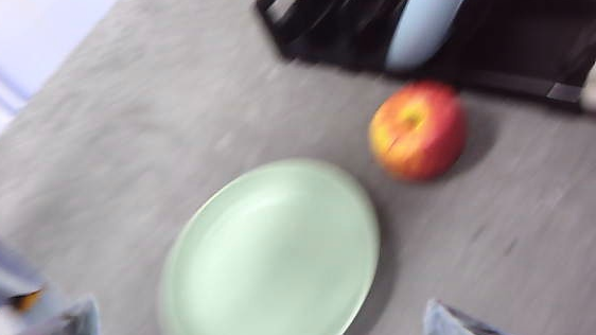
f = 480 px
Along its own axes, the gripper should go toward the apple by 11.7 cm to the right and 0.5 cm up.
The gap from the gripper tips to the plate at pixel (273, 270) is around 29.8 cm.
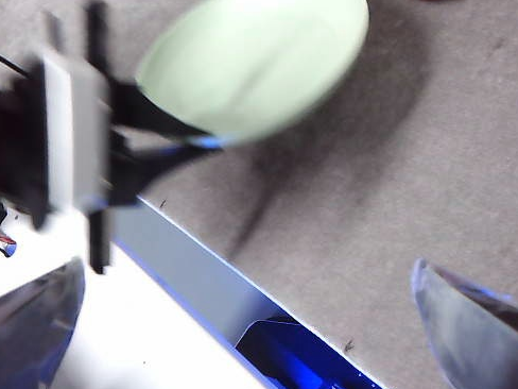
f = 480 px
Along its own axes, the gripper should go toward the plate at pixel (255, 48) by 0.3 cm to the right and 2.6 cm up.
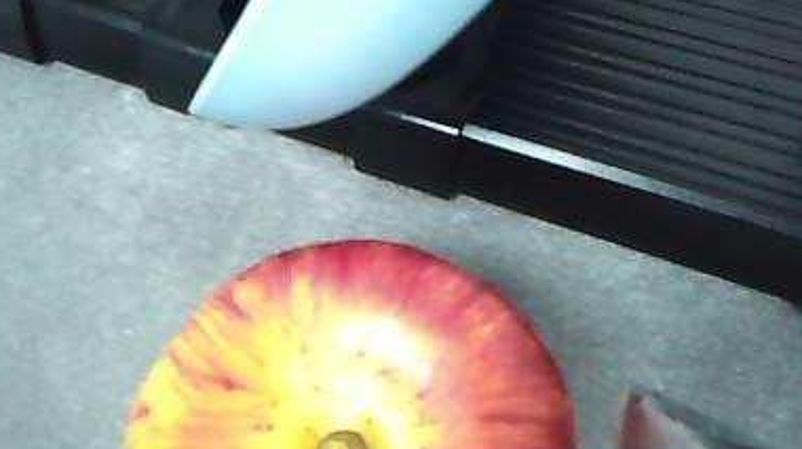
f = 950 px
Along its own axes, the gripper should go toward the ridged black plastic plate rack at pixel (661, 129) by 8.1 cm to the right and 1.7 cm up.
